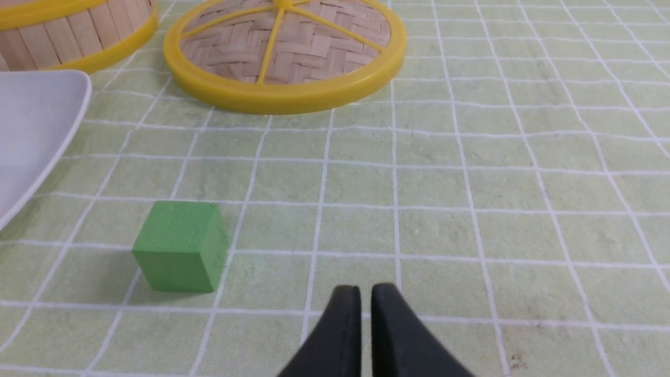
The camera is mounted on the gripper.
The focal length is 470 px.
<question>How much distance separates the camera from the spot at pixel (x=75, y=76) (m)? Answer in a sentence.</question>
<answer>The spot at pixel (x=75, y=76) appears at a camera distance of 0.368m.</answer>
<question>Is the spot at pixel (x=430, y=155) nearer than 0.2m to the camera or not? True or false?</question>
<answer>false</answer>
